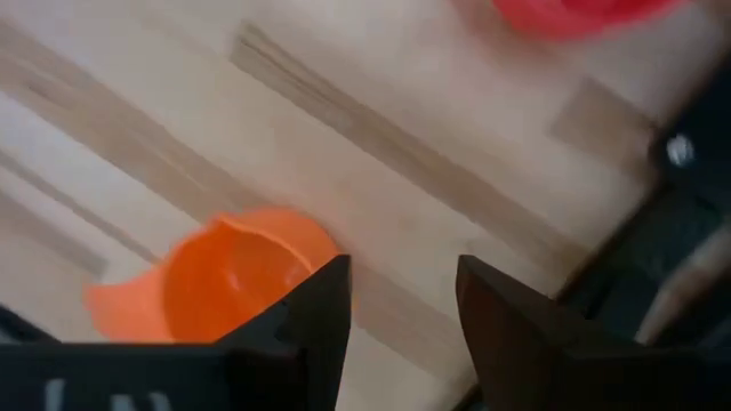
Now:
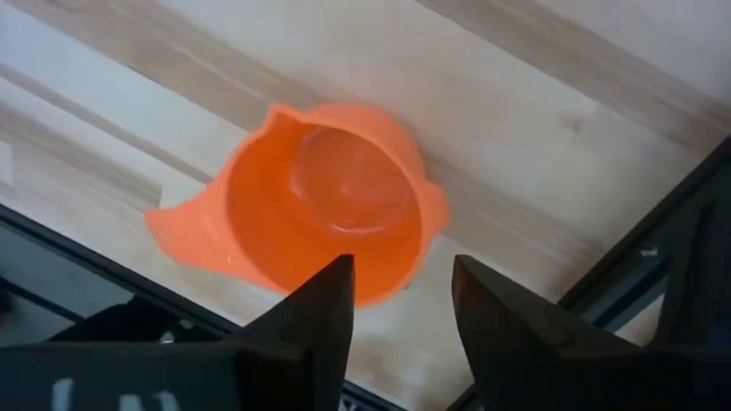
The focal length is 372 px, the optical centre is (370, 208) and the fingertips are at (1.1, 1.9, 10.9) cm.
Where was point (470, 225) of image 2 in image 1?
[382, 321]
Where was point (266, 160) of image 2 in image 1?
[206, 251]
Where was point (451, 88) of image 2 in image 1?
[367, 204]
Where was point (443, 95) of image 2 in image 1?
[361, 208]
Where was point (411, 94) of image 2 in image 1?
[335, 204]
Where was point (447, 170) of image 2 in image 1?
[363, 270]
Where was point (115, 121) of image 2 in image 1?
[78, 200]
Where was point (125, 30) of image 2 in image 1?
[108, 130]
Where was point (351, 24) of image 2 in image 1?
[293, 147]
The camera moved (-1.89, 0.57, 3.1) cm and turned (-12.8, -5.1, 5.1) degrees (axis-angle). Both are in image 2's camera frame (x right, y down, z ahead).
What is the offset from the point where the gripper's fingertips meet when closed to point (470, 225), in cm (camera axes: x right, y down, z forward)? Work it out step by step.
In image 1: (382, 321)
Lens distortion: small
Corrected for the turn = (382, 321) rotated by (12.8, 5.1, -5.1) degrees = (420, 232)
Shift in x = 420 - 470 = -50 px
Pixels from centre = 420 - 370 = 50 px
Depth = (focal length * move right - pixels from centre * move ahead) / shift = (372 * (-1.89) - 50 * 3.1) / (-50) = (-703.08 - 155) / (-50) = -858.08 / (-50) = 17.2 cm
Right of the camera = (x - centre x) * depth / focal length = (470 - 370) * 17.2 / 372 = 4.6 cm
Down from the camera = (y - centre y) * depth / focal length = (225 - 208) * 17.2 / 372 = 0.8 cm
From the fingertips = (right, down, depth) - fingertips = (4.6, 0.8, 17.2) - (1.1, 1.9, 10.9) = (3.5, -1.1, 6.3) cm
Between the fingers? no
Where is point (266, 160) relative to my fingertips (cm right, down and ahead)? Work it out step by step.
In image 1: (206, 251)
Lens distortion: small
Corrected for the turn = (206, 251) rotated by (12.8, 5.1, -5.1) degrees = (245, 180)
Shift in x = 245 - 266 = -21 px
Pixels from centre = 245 - 370 = -125 px
Depth = (focal length * move right - pixels from centre * move ahead) / shift = (372 * (-1.89) - (-125) * 3.1) / (-21) = (-703.08 - (-387.5)) / (-21) = -315.58 / (-21) = 15.0 cm
Right of the camera = (x - centre x) * depth / focal length = (266 - 370) * 15.0 / 372 = -4.2 cm
Down from the camera = (y - centre y) * depth / focal length = (160 - 208) * 15.0 / 372 = -1.9 cm
From the fingertips = (right, down, depth) - fingertips = (-4.2, -1.9, 15.0) - (1.1, 1.9, 10.9) = (-5.3, -3.8, 4.1) cm
Between the fingers? no
